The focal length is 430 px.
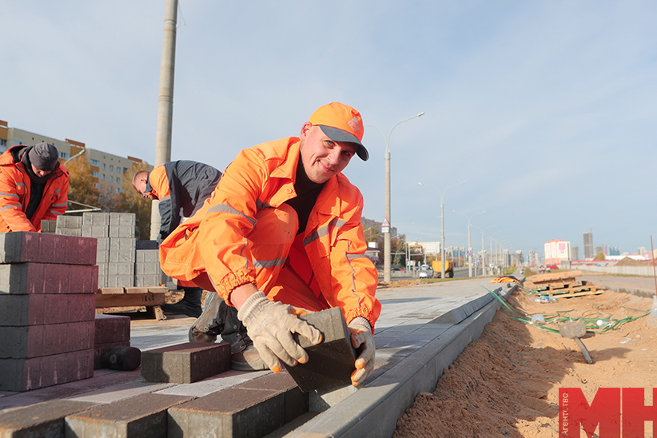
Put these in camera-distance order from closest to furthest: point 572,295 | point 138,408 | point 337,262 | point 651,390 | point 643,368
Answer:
point 138,408, point 337,262, point 651,390, point 643,368, point 572,295

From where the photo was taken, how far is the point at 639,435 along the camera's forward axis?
9.90ft

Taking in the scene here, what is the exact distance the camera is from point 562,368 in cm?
486

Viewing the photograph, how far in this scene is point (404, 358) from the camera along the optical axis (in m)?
2.94

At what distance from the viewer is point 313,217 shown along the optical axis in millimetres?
3069

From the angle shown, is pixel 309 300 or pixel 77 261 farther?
pixel 309 300

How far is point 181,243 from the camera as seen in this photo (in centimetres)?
289

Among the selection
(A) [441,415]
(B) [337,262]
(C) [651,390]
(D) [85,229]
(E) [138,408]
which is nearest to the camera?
(E) [138,408]

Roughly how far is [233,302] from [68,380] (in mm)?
1292

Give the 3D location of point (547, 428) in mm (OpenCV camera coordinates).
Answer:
(1357, 1299, 2686)

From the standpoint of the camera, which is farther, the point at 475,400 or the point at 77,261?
the point at 475,400

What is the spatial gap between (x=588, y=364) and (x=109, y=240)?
25.2ft

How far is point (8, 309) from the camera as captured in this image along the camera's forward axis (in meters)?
2.30

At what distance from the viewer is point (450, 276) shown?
43353 millimetres

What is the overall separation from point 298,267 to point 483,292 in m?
9.94

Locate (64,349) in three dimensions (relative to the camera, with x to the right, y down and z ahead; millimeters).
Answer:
(-1546, 765, 2491)

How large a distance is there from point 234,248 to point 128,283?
21.4 ft

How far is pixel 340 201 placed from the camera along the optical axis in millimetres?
3017

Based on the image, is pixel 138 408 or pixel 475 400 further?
pixel 475 400

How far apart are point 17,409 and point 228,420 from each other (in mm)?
954

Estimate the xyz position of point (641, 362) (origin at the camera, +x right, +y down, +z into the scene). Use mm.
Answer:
(3801, 1744, 5269)

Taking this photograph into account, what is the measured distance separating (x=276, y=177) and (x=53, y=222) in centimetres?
692

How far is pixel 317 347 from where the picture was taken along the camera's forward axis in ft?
6.27
